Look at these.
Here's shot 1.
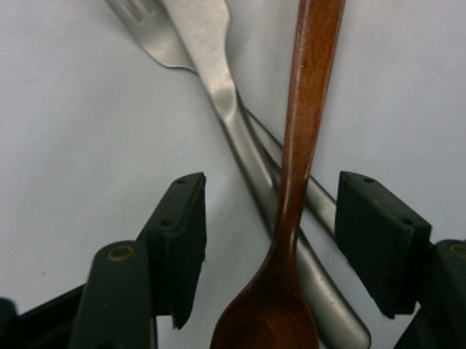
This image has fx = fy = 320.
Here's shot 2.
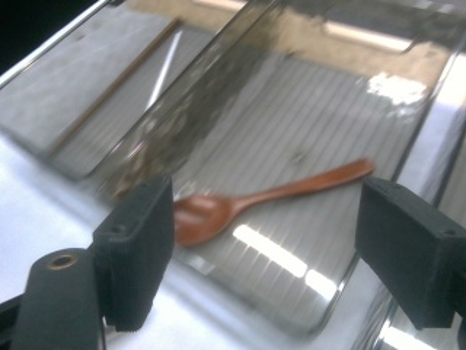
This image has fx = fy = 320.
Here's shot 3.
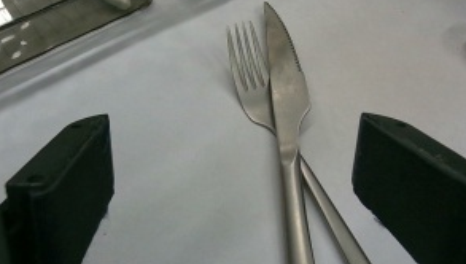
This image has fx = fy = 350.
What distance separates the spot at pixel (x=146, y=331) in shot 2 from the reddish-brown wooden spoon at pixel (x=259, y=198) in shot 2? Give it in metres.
~0.128 meters
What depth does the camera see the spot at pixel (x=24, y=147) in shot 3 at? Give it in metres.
~0.169 meters
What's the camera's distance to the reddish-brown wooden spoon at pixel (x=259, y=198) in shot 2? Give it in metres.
~0.254 meters
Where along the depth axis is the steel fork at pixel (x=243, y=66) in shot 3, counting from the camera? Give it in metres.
~0.222 meters
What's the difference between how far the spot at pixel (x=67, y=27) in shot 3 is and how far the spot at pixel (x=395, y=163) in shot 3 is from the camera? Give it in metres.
~0.107 meters
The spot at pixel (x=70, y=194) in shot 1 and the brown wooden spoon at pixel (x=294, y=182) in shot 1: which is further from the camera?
The spot at pixel (x=70, y=194) in shot 1
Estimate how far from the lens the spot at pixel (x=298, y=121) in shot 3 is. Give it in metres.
~0.200 meters
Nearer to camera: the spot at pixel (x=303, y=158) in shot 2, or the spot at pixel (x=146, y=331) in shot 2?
The spot at pixel (x=146, y=331) in shot 2
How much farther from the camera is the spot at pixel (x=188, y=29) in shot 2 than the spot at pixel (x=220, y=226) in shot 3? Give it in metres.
0.240 meters
